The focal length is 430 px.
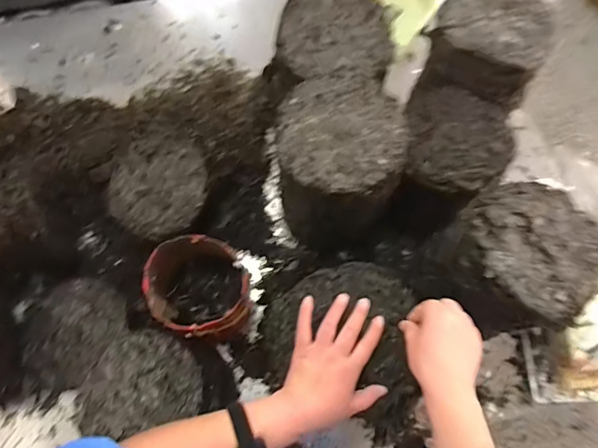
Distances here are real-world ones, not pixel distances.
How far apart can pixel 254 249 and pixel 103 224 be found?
32.3 centimetres

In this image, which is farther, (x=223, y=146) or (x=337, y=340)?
(x=223, y=146)

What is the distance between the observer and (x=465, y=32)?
2.428ft

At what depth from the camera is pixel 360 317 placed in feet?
1.865

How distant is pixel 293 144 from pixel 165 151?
12.86 inches

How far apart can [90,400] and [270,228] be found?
0.454m

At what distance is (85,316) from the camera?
79.1 cm

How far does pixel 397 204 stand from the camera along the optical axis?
2.896ft

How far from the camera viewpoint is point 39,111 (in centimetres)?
95.4

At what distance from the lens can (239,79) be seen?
40.92 inches

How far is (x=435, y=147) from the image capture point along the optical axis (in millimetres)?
730

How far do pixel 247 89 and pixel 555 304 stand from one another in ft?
2.583

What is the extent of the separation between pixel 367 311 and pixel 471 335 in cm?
13.3

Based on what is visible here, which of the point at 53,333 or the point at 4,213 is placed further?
the point at 53,333

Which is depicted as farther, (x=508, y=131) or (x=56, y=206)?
(x=56, y=206)

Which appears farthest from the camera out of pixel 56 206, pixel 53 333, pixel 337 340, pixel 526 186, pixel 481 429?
pixel 56 206

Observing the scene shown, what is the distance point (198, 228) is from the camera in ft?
2.916

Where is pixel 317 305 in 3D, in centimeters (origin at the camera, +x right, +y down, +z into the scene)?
(2.6, 11.2, 59.0)

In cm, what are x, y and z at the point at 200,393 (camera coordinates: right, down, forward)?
(-15.4, 26.5, 66.6)

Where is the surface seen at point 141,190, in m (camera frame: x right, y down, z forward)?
(-0.309, -0.066, 0.835)

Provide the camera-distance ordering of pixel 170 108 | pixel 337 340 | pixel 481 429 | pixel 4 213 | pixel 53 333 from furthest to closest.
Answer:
pixel 170 108 > pixel 53 333 > pixel 4 213 > pixel 337 340 > pixel 481 429

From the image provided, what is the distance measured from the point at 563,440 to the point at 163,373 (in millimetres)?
1350

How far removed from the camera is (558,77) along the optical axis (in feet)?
5.812
